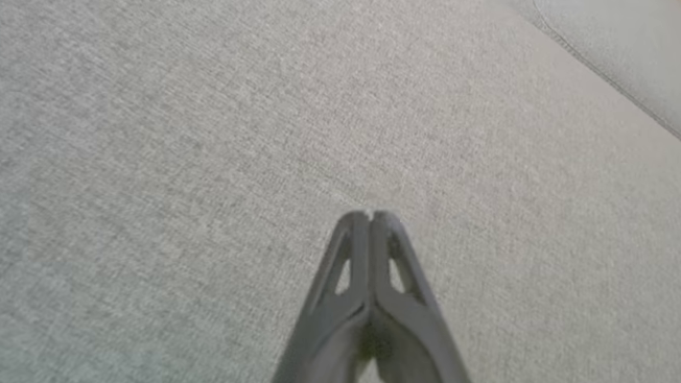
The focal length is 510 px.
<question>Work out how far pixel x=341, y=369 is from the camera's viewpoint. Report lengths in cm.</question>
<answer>Maybe 6.9 centimetres.</answer>
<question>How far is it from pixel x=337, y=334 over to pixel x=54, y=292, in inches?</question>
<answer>About 3.5 inches.</answer>
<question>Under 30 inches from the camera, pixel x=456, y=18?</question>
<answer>yes</answer>
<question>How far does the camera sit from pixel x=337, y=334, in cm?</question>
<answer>The depth is 7.3 centimetres.</answer>
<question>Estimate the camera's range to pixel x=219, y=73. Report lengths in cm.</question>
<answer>About 18.5 centimetres.</answer>
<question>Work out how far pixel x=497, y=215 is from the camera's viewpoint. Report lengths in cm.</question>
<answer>21.7 centimetres or so.</answer>
